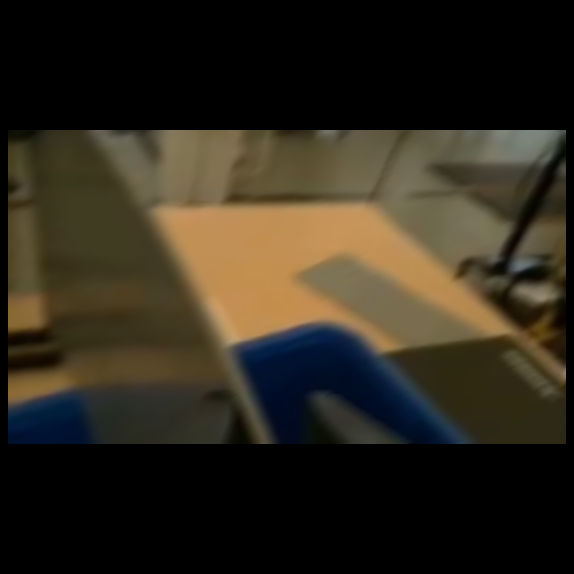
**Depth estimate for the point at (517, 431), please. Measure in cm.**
Around 84.5 cm.

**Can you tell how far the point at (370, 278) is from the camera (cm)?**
122.4 cm or so.

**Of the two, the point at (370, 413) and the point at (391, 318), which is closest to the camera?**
Closer: the point at (370, 413)

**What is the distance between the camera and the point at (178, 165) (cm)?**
290.0 cm or so.

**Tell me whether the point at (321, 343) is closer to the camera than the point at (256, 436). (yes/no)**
No.

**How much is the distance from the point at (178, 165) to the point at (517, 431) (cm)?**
The distance is about 241.9 cm.

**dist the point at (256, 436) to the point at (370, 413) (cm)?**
Approximately 53.3 cm.

